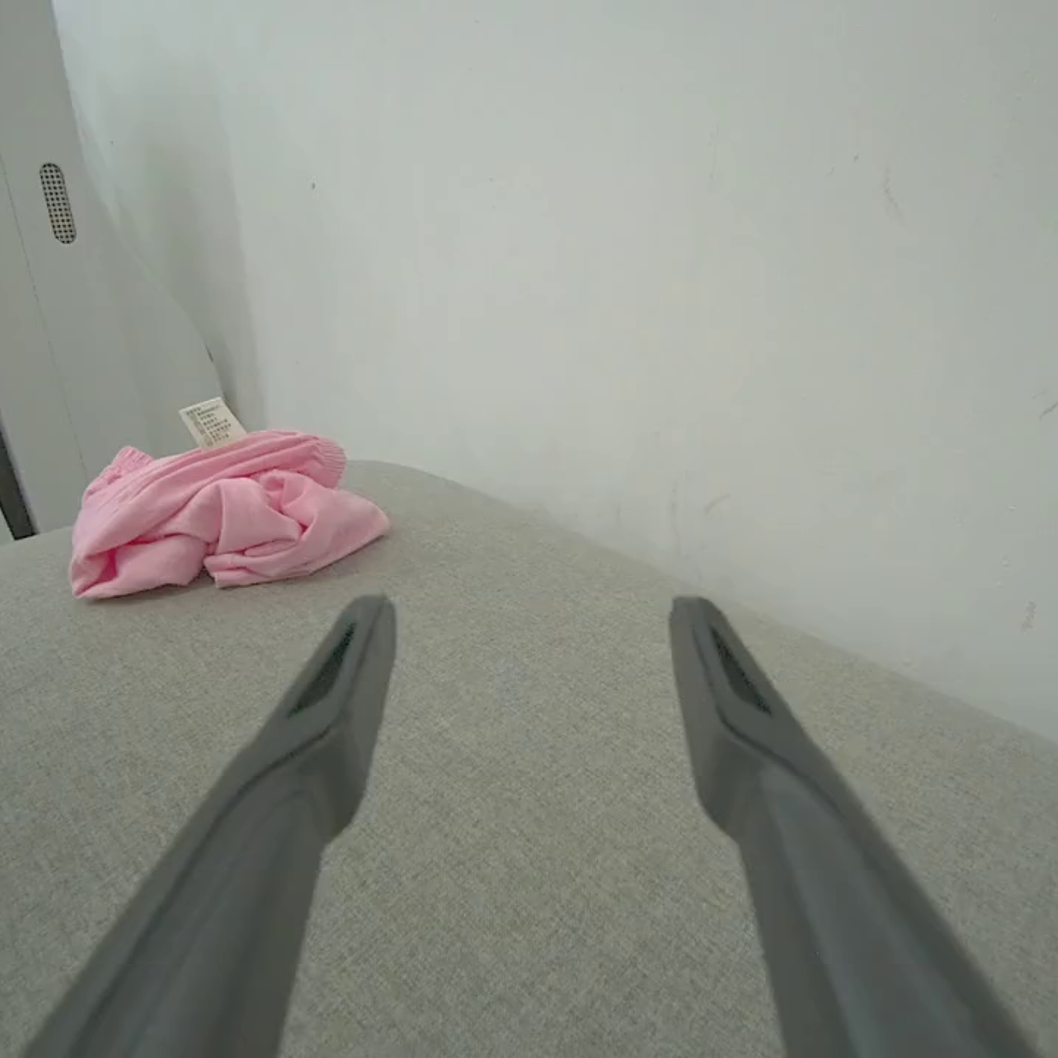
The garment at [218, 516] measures 0.077 m across.
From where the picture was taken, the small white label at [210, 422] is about 0.401 m away.
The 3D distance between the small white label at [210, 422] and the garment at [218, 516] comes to 0.054 m.
